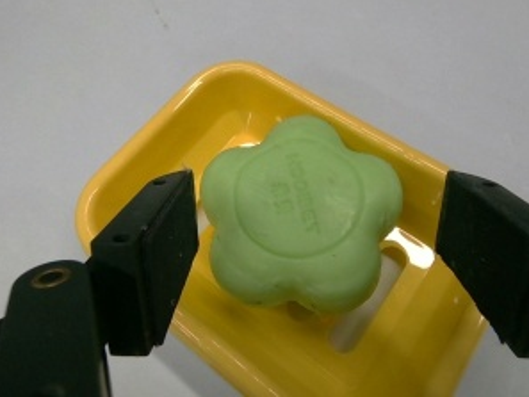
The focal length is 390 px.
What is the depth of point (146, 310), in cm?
6.9
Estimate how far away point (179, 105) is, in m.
0.147
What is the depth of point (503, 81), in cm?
18.6
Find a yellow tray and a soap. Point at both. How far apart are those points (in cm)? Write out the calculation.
Yellow tray: pixel (269, 348), depth ≈ 12.7 cm
Soap: pixel (301, 196), depth ≈ 11.4 cm
Gap across the image ≈ 5.1 cm
Depth gap = 12.7 − 11.4 = 1.3 cm
Distance = √(gap across the image² + depth gap²) = √(5.1² + 1.3²) = 5.3 cm
